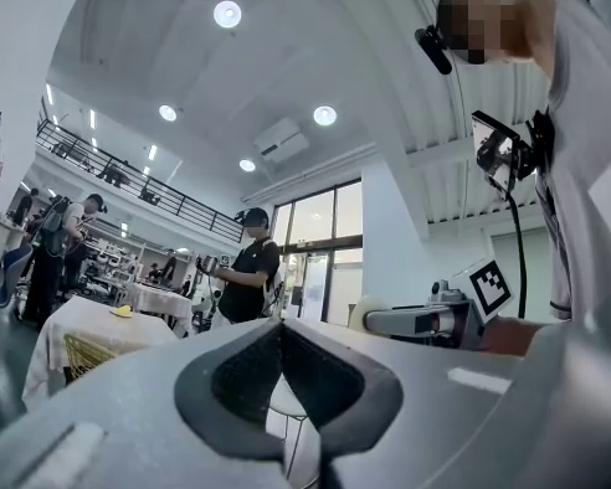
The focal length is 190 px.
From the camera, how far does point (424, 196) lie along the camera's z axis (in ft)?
8.145

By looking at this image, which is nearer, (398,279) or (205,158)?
(398,279)

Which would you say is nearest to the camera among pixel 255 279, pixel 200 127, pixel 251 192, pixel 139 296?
pixel 255 279

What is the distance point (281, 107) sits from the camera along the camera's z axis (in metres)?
4.166

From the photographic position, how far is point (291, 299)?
495.6 centimetres

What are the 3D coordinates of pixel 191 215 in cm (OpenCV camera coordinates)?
(-358.8, -89.4, 524.7)

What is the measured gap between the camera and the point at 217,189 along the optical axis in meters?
6.268

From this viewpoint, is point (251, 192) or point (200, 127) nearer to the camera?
point (200, 127)

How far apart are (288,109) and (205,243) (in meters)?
4.705

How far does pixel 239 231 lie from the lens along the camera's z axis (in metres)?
6.514

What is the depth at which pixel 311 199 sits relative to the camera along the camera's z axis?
587.3 cm

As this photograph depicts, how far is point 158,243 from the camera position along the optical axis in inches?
187.50

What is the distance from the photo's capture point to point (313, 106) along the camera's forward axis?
411.1cm

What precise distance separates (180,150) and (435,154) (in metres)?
7.073

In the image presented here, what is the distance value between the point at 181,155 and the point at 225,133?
200.9 centimetres

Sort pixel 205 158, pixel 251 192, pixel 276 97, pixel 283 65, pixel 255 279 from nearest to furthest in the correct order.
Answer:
pixel 255 279, pixel 283 65, pixel 276 97, pixel 205 158, pixel 251 192

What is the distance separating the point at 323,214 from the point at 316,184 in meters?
0.988

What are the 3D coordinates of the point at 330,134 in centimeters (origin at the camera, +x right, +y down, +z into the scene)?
(79.5, -311.2, 487.5)

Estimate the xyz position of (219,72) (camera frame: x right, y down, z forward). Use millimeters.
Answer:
(-1995, -4226, 3215)

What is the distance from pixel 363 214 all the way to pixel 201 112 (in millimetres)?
5289

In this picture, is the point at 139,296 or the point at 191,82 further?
the point at 191,82

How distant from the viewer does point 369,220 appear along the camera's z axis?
4.096m

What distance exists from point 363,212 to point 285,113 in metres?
3.332
